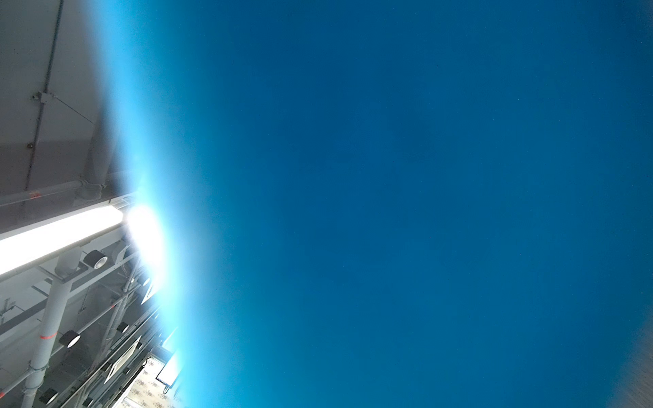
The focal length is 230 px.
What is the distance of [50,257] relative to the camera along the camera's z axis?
1.771 feet

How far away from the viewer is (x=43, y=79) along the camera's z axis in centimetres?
201.4
